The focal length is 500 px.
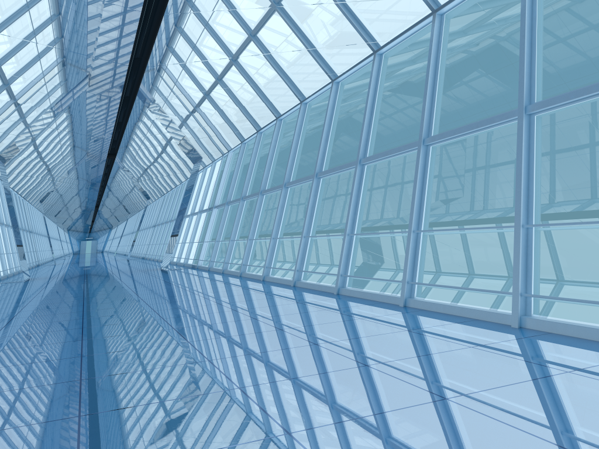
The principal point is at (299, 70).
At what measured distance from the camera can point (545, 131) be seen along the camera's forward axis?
161 ft

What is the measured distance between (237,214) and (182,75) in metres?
8.85

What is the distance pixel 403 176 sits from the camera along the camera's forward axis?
3962 cm

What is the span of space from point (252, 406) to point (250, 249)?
37.1 feet

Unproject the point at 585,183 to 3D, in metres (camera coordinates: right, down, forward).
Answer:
(27.81, 11.01, 48.19)

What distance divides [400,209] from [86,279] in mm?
26519

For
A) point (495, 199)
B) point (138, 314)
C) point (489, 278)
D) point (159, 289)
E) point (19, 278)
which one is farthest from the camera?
point (495, 199)

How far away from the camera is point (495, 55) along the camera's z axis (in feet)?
166

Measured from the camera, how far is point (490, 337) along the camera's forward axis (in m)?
4.49

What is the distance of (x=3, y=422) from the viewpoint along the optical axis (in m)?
3.01

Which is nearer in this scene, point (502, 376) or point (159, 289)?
point (502, 376)

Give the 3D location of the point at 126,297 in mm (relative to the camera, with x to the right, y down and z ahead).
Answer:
(-3403, 4483, 9750)

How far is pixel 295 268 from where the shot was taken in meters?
10.2

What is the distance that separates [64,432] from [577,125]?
2194 inches

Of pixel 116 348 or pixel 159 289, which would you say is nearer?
pixel 116 348

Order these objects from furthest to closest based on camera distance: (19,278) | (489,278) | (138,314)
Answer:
1. (489,278)
2. (19,278)
3. (138,314)

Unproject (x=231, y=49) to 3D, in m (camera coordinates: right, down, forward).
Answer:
(-1.08, -0.32, 7.81)

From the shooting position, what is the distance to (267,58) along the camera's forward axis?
8776 millimetres

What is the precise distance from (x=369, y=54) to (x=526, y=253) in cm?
567

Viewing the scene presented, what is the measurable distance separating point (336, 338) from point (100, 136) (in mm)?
9385

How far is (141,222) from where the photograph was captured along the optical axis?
3669 cm

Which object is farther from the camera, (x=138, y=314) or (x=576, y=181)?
(x=576, y=181)

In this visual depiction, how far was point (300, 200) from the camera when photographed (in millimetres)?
31555
